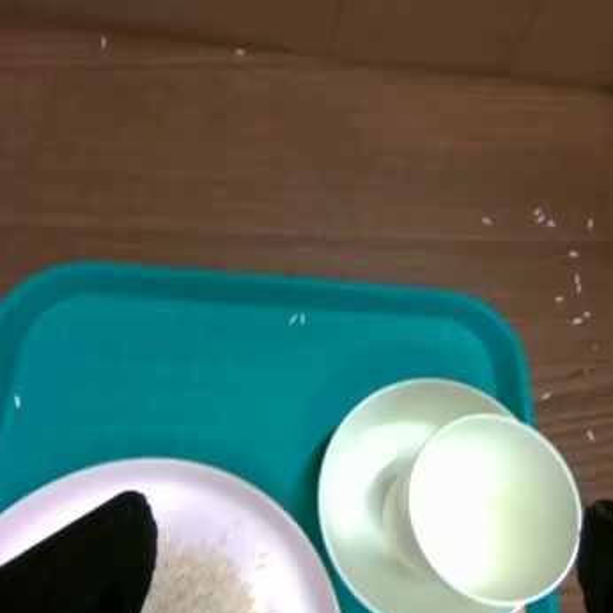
Prompt: How far must the arm move sideways so the gripper is aligned with the teal tray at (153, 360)?
(1) right 4.8 in (2) left 4.8 in
Response: 2

Prompt: Forward distance along the gripper's axis, fingertips to the white plate at (213, 511)?
(1) 3.1 in (2) 5.6 in
Response: 2

Prompt: Given the gripper's current pointing direction, how far ahead of the fingertips is the teal tray?
(1) 8.2 in (2) 15.0 in
Response: 1

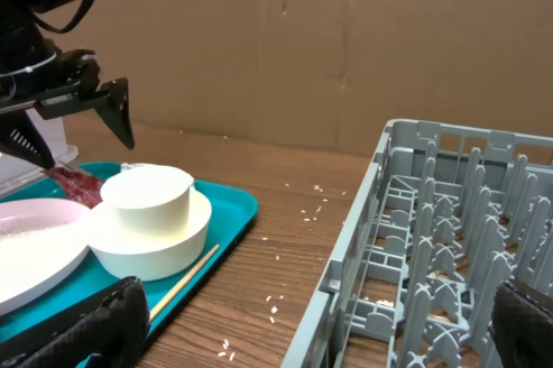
Prompt: How far must the arm move sideways so the gripper is aligned with the teal tray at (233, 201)?
(1) left 4.5 in (2) right 4.5 in
Response: 1

Prompt: Forward distance along the gripper's axis, fingertips to the white dish at (24, 242)?
(1) 29.3 in (2) 16.5 in (3) 9.3 in
Response: 3

Prompt: Given the gripper's current pointing direction, how far ahead of the fingertips is the teal tray?
(1) 21.7 in (2) 13.4 in (3) 8.3 in (4) 35.1 in
Response: 2

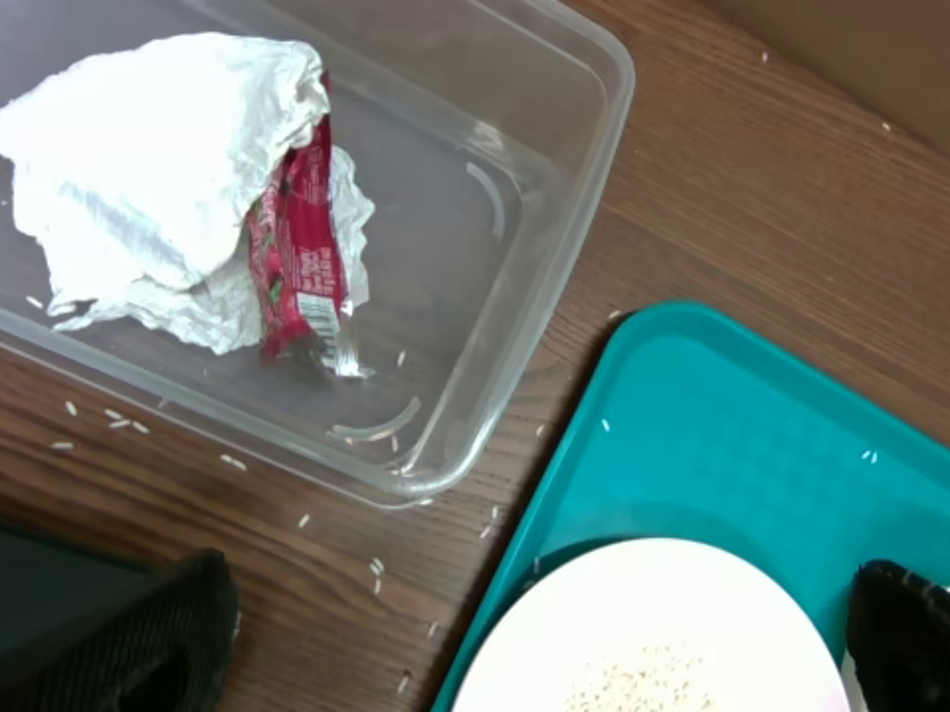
Prompt: How far must the arm move sideways so the gripper is aligned with the teal tray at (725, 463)?
(1) left 3.6 in (2) right 3.6 in
Response: 2

Prompt: Forward distance along the gripper's axis, fingertips to the white plate at (658, 610)?
(1) 8.9 in (2) 5.5 in (3) 3.3 in (4) 2.0 in
Response: 2

Prompt: Given the gripper's current pointing direction, how far ahead of the fingertips is the teal tray?
(1) 55.1 in (2) 28.8 in (3) 7.8 in (4) 15.0 in
Response: 3

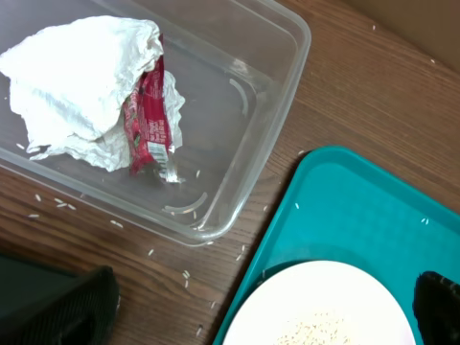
Prompt: How far must the arm move sideways so the gripper is aligned with the teal tray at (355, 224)?
(1) right 3.6 in (2) left 3.6 in
Response: 1

Prompt: Forward distance along the gripper's axis, fingertips to the white plate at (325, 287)?
(1) 2.9 in (2) 5.6 in
Response: 2

Prompt: Given the gripper's current pointing direction, how far ahead of the fingertips is the teal tray?
(1) 7.8 in (2) 3.6 in
Response: 1

